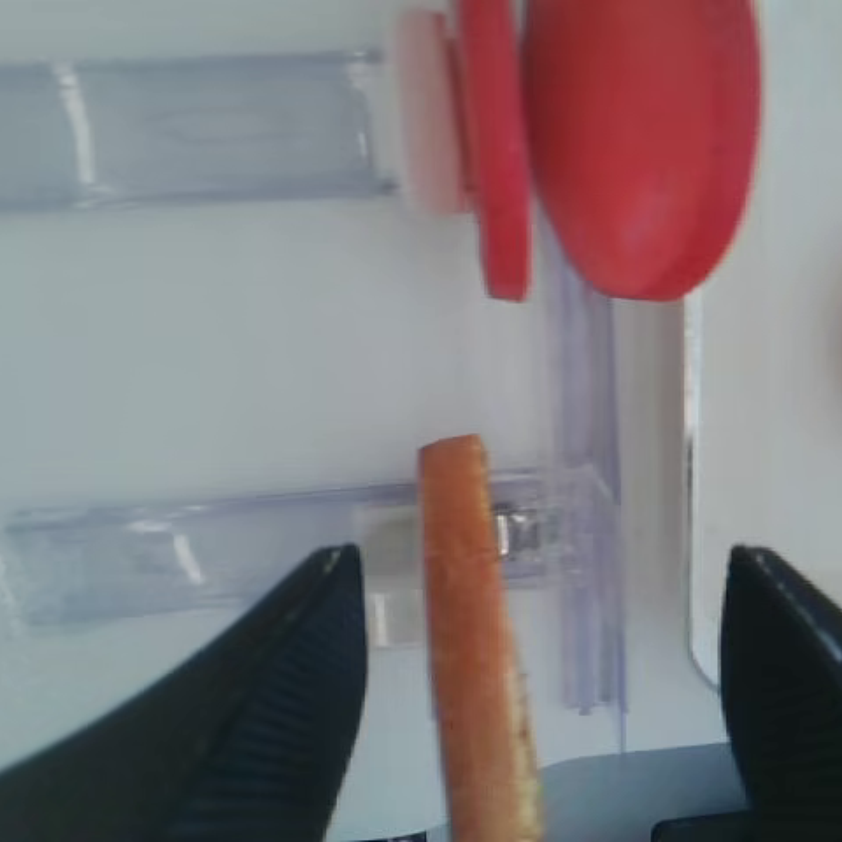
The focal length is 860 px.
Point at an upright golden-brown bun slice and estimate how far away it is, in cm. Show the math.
Pixel: (476, 651)
Endpoints: (429, 648), (512, 637)
Size in the image = √((512 − 429)² + (648 − 637)²) = 84 px
True size ≈ 1.5 cm
Depth = focal length × true size ÷ size in the image = 860 × 1.5 ÷ 84 = 15.4 cm
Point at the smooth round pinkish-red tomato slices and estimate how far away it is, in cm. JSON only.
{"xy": [634, 142], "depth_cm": 15.9}
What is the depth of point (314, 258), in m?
0.224
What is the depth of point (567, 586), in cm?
26.5
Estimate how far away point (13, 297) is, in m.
0.217
